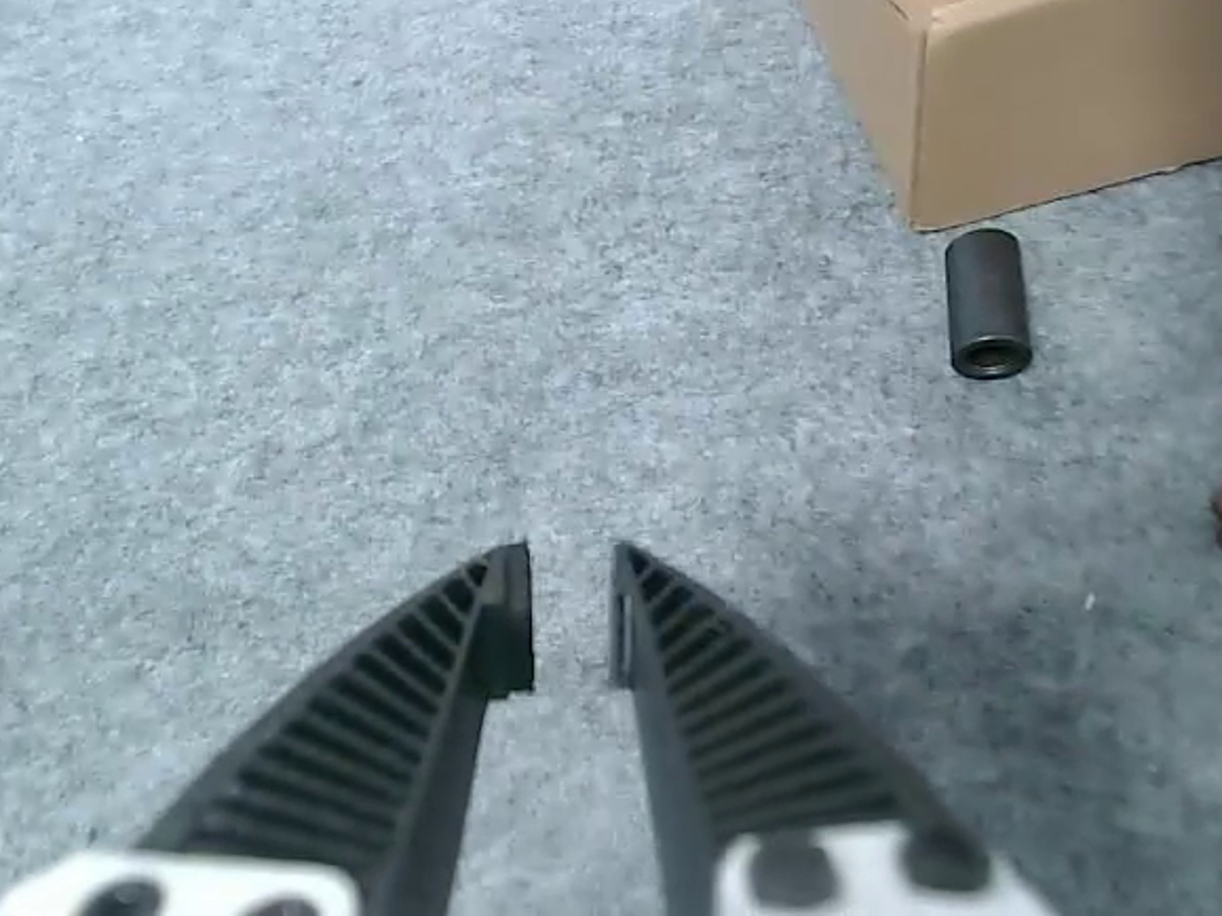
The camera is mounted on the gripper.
The estimate for the length of the black sleeve is 3.8 centimeters.
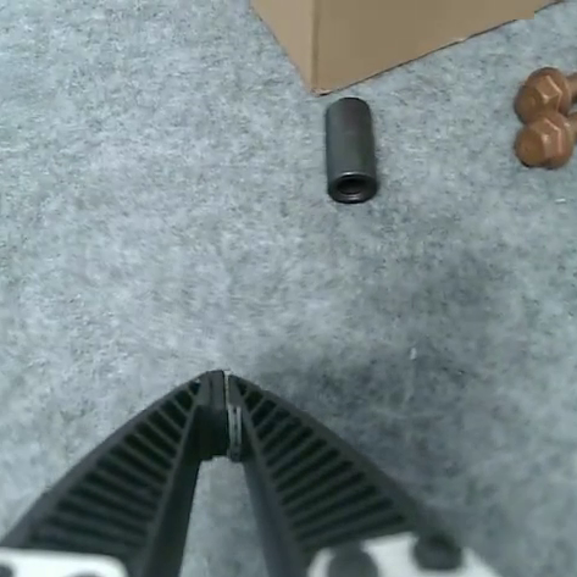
The estimate for the length of the lone sleeve is 3.8 centimeters.
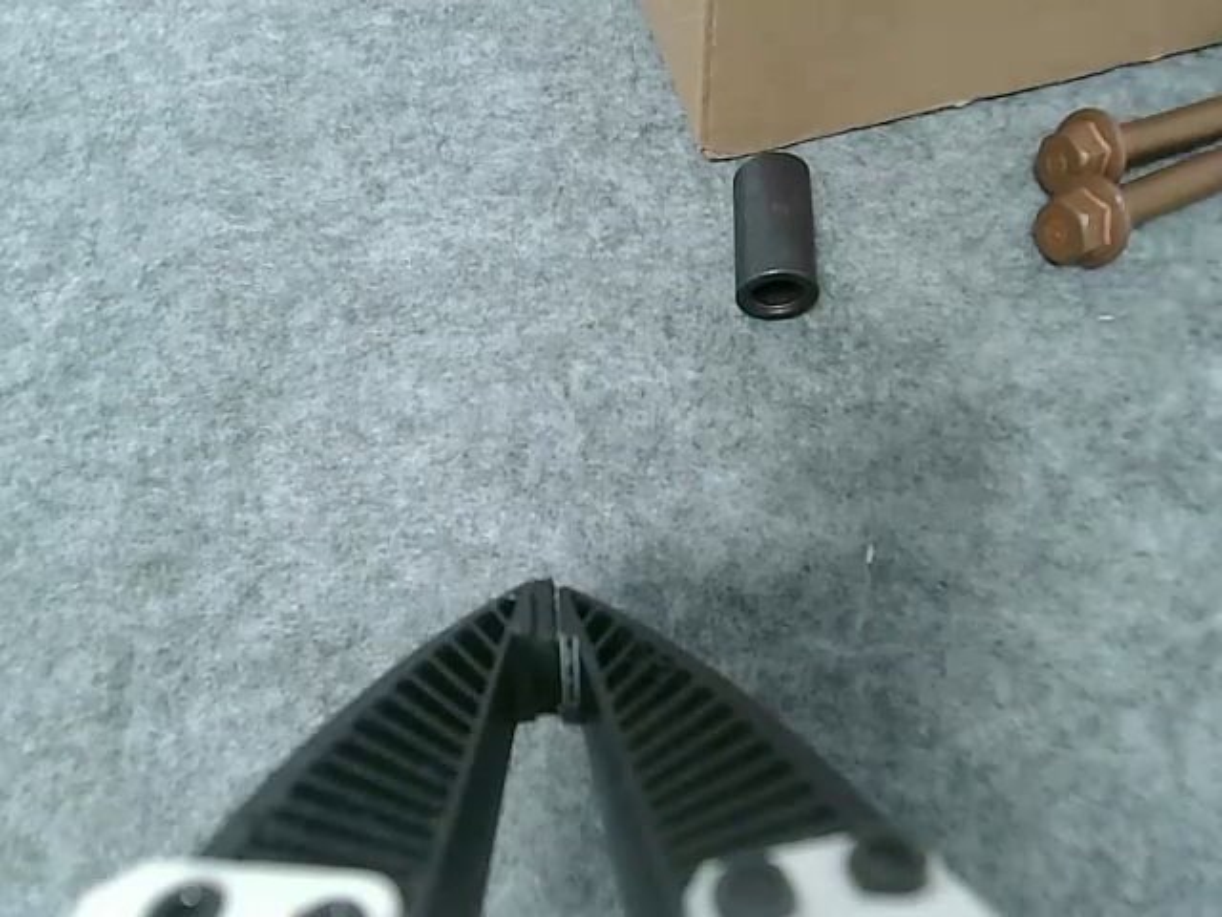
The estimate for the length of the loose sleeve is 3.9 centimeters.
